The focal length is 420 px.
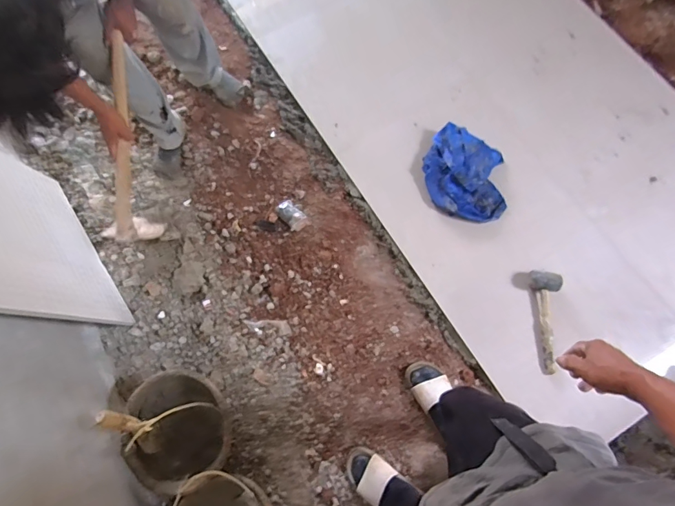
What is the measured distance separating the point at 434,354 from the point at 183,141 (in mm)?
1128

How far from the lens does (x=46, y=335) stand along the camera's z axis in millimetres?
1027

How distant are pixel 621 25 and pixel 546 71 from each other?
16.24 inches

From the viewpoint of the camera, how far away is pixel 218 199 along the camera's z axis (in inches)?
56.90

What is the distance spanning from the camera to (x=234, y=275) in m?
1.362

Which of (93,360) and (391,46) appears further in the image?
(391,46)

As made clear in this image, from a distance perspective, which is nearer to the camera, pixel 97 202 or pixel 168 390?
pixel 168 390

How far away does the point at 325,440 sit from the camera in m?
1.210

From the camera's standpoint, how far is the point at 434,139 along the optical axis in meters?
1.449

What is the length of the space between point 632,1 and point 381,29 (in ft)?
3.383

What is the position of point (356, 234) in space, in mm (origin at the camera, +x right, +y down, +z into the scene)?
(65, -62, 1409)

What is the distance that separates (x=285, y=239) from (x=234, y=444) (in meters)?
0.637

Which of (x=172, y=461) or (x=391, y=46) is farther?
(x=391, y=46)

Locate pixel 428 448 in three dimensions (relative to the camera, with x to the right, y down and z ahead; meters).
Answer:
(0.260, 0.557, 1.199)

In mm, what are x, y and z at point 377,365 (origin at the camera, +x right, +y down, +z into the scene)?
(121, 340, 1270)

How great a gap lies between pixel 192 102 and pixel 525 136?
1.196 meters

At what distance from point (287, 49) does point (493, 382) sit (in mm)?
1406

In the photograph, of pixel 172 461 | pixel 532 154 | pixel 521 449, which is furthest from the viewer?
pixel 532 154

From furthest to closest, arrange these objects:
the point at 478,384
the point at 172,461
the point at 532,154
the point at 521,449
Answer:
the point at 532,154, the point at 478,384, the point at 172,461, the point at 521,449

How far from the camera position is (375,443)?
4.010 ft

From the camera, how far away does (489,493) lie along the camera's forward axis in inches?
19.28

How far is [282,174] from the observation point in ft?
4.856

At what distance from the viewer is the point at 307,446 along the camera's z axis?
1.202 m
